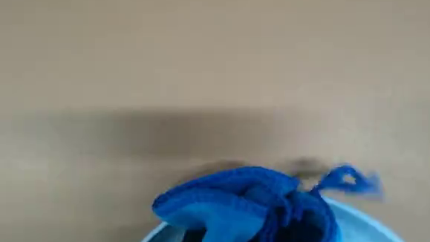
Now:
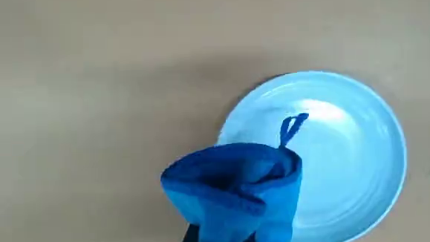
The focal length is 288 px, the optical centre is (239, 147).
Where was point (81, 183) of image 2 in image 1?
out of view
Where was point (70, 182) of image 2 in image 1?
out of view
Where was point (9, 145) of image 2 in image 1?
out of view
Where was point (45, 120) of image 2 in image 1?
out of view
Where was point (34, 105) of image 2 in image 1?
out of view
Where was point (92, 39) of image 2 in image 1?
out of view
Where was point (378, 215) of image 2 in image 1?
out of view
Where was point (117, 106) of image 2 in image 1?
out of view
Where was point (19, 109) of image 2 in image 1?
out of view
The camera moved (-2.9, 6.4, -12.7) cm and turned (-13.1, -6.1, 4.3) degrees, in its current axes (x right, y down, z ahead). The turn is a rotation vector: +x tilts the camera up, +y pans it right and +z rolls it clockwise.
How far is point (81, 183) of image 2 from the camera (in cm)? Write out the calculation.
Same point in image 1: out of view, so can't triangulate
Estimated depth ≈ 36.5 cm
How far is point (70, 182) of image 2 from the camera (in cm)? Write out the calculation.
Same point in image 1: out of view, so can't triangulate
Estimated depth ≈ 36.7 cm
